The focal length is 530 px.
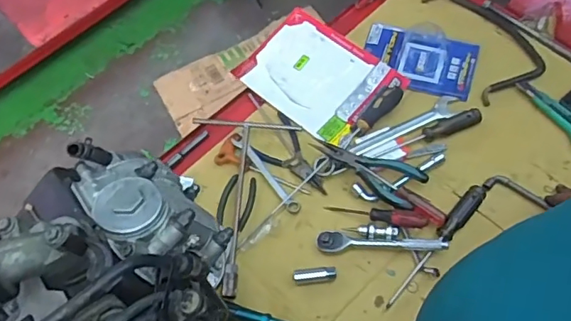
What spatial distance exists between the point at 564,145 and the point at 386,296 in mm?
396

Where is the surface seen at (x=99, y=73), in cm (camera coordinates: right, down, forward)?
(-64.9, -30.4, 188.1)

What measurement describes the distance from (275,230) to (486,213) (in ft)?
1.095

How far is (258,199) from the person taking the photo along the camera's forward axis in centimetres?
87.0

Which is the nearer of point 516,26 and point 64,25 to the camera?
point 516,26

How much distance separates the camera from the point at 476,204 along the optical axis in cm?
81.3

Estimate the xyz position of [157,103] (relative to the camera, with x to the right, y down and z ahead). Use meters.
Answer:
(-0.442, -0.197, 1.850)

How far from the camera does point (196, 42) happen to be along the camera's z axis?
1.890 metres

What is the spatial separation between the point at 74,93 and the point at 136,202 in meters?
1.572

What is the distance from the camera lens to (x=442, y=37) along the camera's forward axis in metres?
0.968

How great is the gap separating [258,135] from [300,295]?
11.05 inches

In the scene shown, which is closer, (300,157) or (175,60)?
(300,157)

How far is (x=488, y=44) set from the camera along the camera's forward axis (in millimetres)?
977

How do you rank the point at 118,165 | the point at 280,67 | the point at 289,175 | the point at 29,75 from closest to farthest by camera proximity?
the point at 118,165, the point at 289,175, the point at 280,67, the point at 29,75

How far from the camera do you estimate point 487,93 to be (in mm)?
925

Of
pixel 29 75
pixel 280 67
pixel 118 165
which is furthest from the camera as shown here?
pixel 29 75

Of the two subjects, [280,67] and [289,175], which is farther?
[280,67]

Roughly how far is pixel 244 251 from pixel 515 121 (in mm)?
506

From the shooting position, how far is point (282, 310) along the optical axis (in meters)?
0.799

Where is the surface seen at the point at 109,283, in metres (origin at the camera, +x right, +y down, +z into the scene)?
(-0.116, 0.081, 0.352)

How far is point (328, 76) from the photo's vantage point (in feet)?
3.211

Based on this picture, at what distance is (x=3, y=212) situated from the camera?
171.8 cm

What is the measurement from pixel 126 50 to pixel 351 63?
123.0 centimetres
